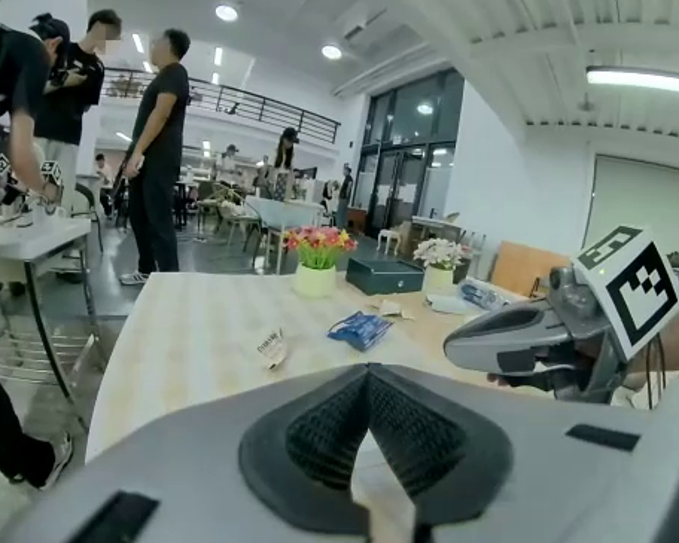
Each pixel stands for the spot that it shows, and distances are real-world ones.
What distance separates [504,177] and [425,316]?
3637 millimetres

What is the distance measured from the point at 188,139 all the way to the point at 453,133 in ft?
21.38

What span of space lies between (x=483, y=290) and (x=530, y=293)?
8.450 ft

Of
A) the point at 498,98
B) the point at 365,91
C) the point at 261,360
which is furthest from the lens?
the point at 365,91

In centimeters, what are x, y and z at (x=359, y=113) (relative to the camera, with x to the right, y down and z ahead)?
(52.4, -471.9, 578.1)

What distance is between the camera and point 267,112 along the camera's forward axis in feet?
17.81

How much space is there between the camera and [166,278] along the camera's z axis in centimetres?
52.5

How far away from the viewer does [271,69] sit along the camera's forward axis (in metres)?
4.88

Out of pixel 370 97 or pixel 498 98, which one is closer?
pixel 498 98

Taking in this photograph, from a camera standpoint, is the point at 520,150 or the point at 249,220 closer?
the point at 249,220

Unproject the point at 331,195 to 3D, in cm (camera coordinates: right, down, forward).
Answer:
(-26.7, -226.6, 648.1)

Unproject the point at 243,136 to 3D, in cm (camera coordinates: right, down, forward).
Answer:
(-273.8, -368.2, 540.5)

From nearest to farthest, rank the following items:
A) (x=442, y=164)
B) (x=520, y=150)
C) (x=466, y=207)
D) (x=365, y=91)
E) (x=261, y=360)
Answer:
(x=261, y=360)
(x=520, y=150)
(x=466, y=207)
(x=442, y=164)
(x=365, y=91)

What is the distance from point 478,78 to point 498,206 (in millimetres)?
2082

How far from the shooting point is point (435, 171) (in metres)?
4.29

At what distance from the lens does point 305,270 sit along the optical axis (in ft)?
1.95

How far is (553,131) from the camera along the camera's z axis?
6.756 ft

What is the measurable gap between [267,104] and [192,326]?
705.3 cm

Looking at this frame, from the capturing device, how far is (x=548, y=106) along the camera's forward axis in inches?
65.57

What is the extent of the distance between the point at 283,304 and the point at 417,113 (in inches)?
232.69

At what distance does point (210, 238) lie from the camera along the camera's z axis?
9.902 ft

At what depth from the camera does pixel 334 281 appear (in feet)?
2.10

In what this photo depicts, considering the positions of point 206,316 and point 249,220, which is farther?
point 249,220
